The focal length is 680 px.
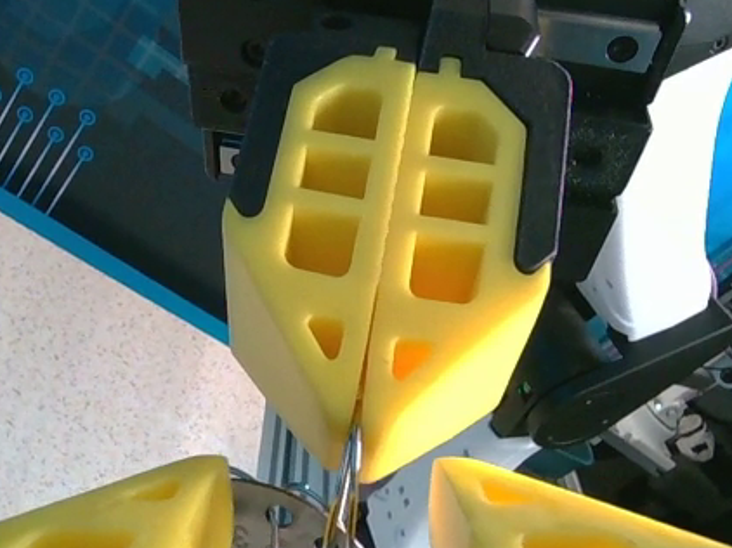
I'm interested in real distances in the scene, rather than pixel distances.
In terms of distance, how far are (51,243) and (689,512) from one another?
2.960 meters

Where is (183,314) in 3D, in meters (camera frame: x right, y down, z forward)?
(-0.220, 0.049, 0.802)

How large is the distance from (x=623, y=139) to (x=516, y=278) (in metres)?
0.064

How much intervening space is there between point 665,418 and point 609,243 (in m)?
1.310

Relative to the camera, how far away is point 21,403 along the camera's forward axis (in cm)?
56.7

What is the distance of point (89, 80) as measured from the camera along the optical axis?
67.4cm

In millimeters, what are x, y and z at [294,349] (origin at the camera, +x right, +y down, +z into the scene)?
(-10, 10, 95)

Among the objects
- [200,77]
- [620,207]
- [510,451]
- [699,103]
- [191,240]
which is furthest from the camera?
[191,240]

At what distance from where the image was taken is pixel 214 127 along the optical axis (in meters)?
0.155

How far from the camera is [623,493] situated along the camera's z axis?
3033 mm

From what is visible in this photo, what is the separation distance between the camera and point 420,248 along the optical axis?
0.103 meters

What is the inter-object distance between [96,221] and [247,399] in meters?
0.272

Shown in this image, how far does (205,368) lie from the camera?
0.756 m

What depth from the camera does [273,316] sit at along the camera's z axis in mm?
96

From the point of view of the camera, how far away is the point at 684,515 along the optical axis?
2.931 meters

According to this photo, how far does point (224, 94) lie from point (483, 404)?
0.289ft

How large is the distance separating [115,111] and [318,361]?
0.679m

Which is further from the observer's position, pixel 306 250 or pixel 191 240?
pixel 191 240

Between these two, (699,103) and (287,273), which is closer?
(287,273)

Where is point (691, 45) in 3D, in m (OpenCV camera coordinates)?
(0.103, -0.073, 0.217)

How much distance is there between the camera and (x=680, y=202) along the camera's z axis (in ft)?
1.031

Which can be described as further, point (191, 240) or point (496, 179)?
point (191, 240)

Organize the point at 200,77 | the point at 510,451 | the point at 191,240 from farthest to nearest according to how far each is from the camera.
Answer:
the point at 191,240 → the point at 510,451 → the point at 200,77
